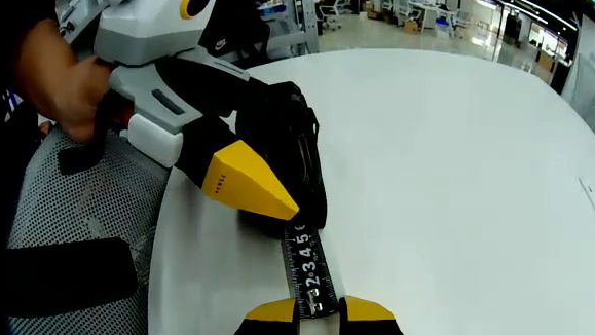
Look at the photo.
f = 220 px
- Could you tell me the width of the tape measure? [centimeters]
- 2.4 cm
